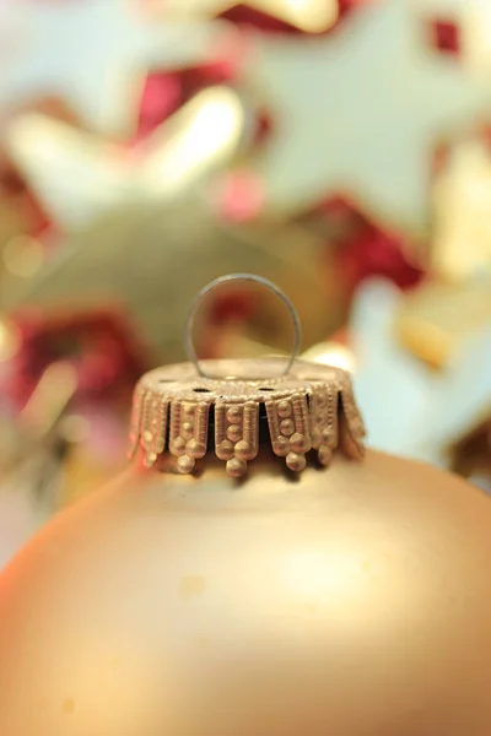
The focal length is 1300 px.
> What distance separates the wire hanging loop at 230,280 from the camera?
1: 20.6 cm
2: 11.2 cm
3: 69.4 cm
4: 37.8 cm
2
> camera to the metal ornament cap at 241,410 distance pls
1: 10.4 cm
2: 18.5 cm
1
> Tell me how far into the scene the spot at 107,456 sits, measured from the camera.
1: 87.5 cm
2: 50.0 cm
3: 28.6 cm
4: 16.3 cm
4
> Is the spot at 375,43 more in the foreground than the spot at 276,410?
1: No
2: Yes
1
